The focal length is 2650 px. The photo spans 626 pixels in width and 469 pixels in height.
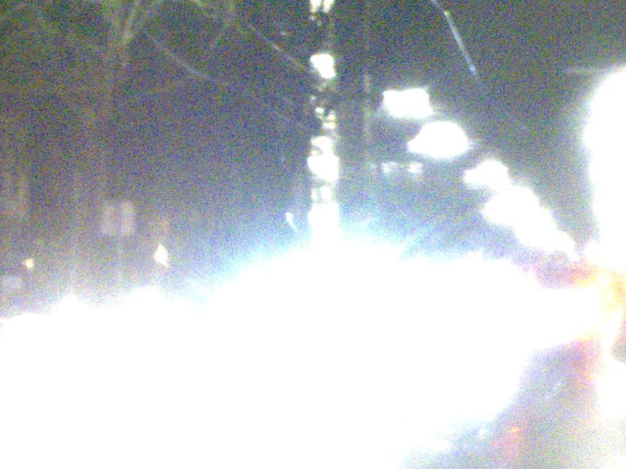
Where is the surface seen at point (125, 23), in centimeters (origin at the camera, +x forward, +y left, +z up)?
(5462, 385, 430)

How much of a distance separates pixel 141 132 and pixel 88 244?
265 cm

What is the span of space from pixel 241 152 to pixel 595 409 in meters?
20.8

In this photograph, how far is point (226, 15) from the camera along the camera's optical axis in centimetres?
5296

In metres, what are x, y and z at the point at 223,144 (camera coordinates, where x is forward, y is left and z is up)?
(73.49, 2.47, 2.49)

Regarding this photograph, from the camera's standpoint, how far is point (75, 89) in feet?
156

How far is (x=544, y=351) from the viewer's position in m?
56.0

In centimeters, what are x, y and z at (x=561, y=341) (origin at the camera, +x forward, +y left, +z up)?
(5602, -525, -226)

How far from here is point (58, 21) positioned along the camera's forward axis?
4792 centimetres

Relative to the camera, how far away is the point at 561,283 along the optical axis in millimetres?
56045

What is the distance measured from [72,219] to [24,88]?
9.02 metres

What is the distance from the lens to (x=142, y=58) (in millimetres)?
54961

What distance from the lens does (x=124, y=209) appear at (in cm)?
5588

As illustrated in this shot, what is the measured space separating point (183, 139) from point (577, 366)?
20.9 meters

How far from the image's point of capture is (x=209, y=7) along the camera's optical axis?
175 feet

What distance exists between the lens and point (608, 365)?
55.9 m
